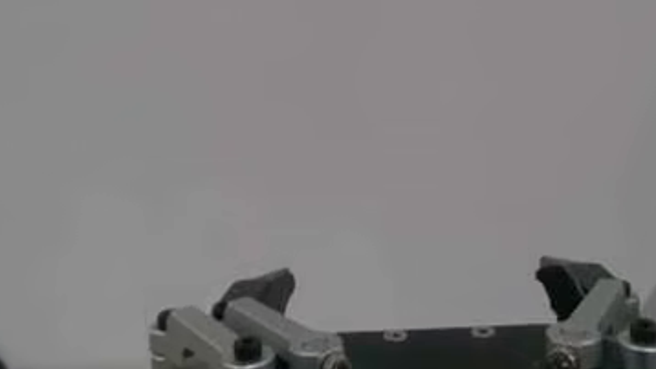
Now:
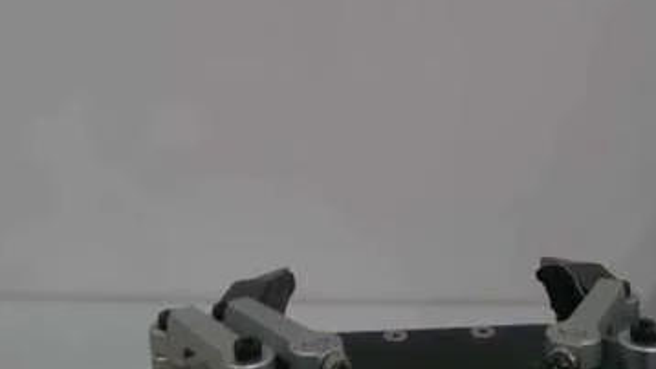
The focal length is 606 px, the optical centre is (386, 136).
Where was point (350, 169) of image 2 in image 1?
[393, 232]
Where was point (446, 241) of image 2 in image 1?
[493, 302]
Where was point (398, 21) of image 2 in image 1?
[436, 81]
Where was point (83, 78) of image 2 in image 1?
[123, 149]
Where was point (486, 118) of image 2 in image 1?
[529, 175]
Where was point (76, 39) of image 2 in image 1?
[116, 111]
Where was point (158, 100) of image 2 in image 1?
[198, 168]
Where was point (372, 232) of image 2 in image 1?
[417, 295]
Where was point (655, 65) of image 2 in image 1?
out of view
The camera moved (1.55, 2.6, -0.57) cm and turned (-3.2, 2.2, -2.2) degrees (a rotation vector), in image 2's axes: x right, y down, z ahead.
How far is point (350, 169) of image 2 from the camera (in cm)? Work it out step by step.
Same point in image 1: (393, 232)
Lens distortion: small
Without the rotation = (393, 232) rotated by (3.2, -2.2, 2.2) degrees = (367, 197)
Parallax in y = 197 − 169 = 28 px
Pixels from centre = 197 − 136 = 61 px
Depth = (focal length × move down − pixels from centre × move ahead) ÷ parallax = (606 × 2.6 − 61 × (-0.57)) ÷ 28 = (1575.6 − (-34.77)) ÷ 28 = 1610.37 ÷ 28 = 57.5 cm
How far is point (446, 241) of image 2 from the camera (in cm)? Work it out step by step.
Same point in image 1: (493, 302)
Lens distortion: small
Without the rotation = (493, 302) rotated by (3.2, -2.2, 2.2) degrees = (462, 269)
Parallax in y = 269 − 241 = 28 px
Pixels from centre = 269 − 136 = 133 px
Depth = (focal length × move down − pixels from centre × move ahead) ÷ parallax = (606 × 2.6 − 133 × (-0.57)) ÷ 28 = (1575.6 − (-75.81)) ÷ 28 = 1651.41 ÷ 28 = 59.0 cm
